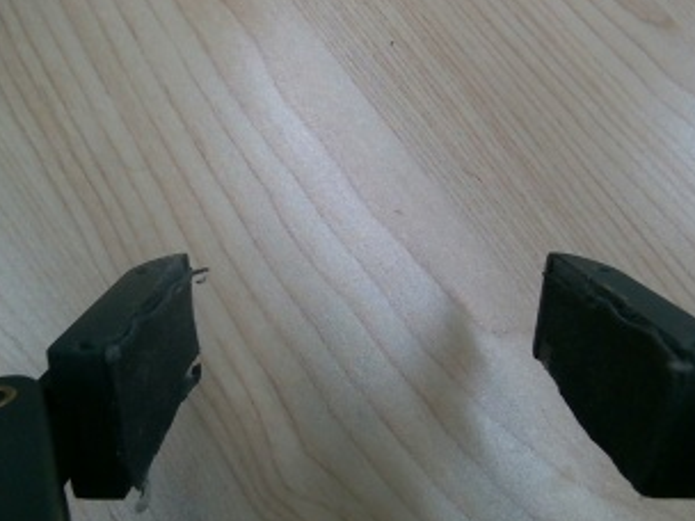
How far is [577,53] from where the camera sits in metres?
0.158

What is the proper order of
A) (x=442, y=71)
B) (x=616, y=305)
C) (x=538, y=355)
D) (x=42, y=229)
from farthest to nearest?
(x=442, y=71) → (x=42, y=229) → (x=538, y=355) → (x=616, y=305)

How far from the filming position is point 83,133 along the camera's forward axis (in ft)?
0.447

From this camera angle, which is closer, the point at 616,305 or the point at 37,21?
the point at 616,305

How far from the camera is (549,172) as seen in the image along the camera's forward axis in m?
0.148

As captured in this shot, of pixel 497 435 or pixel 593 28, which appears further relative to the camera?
pixel 593 28

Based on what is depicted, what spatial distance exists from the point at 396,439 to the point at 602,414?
58 mm

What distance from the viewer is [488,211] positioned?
0.143 m

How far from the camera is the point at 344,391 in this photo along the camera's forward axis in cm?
12.9

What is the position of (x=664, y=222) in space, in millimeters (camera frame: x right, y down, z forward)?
(92, -11, 148)

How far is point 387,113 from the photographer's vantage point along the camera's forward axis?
14.7 centimetres

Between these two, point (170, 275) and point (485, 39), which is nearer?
point (170, 275)

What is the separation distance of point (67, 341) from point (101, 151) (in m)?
0.088

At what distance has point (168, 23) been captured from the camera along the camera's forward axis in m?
0.146

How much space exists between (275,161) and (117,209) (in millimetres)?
45

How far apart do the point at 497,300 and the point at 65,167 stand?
125mm

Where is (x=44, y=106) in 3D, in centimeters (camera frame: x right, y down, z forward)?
(-8.6, -4.4, 13.7)

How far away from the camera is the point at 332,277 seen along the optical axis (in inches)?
5.30

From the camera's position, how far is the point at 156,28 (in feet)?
0.477

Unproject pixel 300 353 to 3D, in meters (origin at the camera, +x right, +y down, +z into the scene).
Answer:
(-0.012, 0.024, 0.130)

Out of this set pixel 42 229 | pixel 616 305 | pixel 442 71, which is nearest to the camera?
pixel 616 305

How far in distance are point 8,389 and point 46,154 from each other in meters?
0.093

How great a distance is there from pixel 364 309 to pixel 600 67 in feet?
0.352
